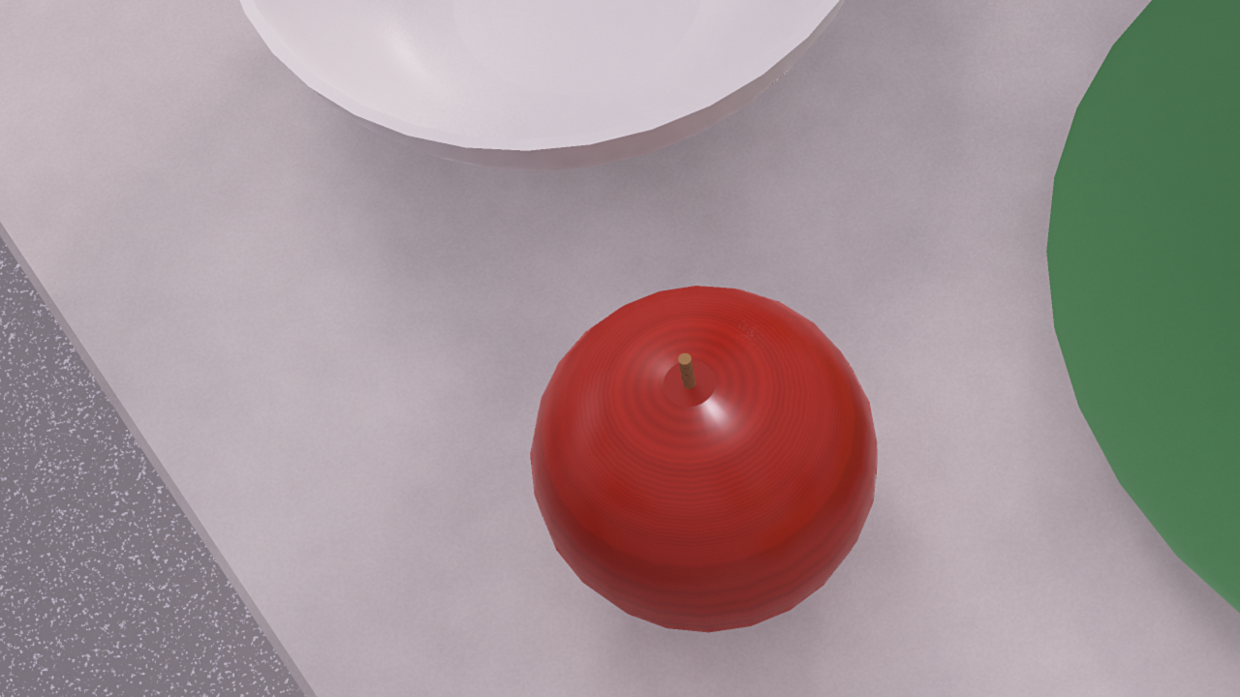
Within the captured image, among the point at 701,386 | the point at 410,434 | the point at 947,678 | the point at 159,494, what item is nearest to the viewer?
the point at 701,386

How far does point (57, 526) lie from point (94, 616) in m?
0.06

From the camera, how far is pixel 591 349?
454 mm

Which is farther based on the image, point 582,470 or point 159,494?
point 159,494

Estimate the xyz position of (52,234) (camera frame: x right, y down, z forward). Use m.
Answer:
(-0.141, -0.028, 0.557)

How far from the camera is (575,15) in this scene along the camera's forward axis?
566 mm

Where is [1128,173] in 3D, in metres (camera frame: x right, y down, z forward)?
(0.117, -0.040, 0.514)

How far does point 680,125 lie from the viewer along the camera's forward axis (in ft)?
1.62

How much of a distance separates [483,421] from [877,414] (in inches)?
3.56

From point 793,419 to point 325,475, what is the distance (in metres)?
0.13

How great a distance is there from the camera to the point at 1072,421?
1.639ft

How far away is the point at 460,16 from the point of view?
570 millimetres

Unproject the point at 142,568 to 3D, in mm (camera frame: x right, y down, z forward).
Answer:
(-258, 119, 1208)

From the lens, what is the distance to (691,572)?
440 mm

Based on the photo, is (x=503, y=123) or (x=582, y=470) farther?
(x=503, y=123)

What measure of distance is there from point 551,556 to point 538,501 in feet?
0.13

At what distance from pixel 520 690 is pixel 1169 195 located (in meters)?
0.18

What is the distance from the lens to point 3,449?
4.114 feet

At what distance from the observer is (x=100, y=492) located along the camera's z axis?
48.57 inches

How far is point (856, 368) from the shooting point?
0.51m

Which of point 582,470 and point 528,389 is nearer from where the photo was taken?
point 582,470

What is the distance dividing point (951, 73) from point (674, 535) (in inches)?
6.63

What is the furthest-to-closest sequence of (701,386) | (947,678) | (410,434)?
(410,434) → (947,678) → (701,386)
